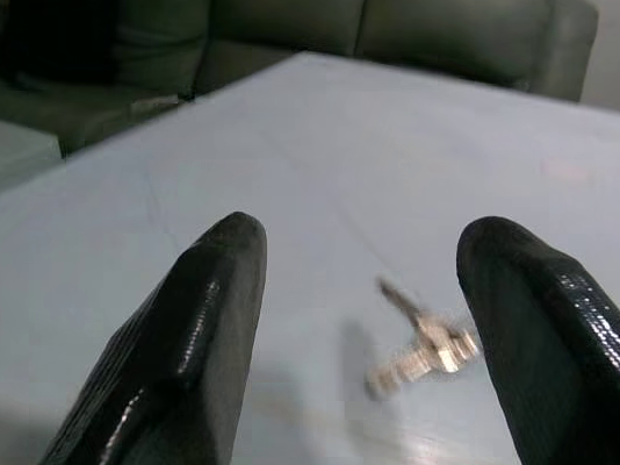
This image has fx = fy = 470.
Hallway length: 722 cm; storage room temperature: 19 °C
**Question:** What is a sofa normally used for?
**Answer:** Sitting or lounging on

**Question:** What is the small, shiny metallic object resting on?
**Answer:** A pale tabletop

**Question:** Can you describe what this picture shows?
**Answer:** Two black gripper fingers reach over a pale tabletop toward a small, blurry metallic object, with a dark green couch in the background.

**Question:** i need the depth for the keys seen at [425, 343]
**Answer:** 216 mm

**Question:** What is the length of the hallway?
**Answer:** 722 cm

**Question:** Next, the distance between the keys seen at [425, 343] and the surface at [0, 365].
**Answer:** 170 mm

